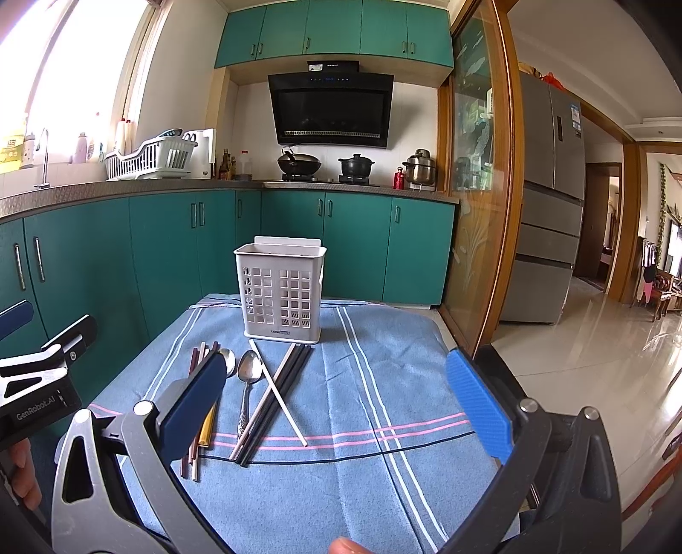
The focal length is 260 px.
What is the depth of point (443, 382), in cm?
34.9
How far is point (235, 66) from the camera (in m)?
1.429
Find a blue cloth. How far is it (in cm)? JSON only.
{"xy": [362, 384], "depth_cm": 35.3}
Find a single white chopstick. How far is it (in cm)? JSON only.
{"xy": [278, 395], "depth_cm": 30.1}
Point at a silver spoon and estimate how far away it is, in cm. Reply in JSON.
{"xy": [247, 384], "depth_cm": 33.0}
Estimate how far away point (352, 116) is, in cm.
172.3
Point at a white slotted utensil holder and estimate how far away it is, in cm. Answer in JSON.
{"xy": [281, 294], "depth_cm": 41.6}
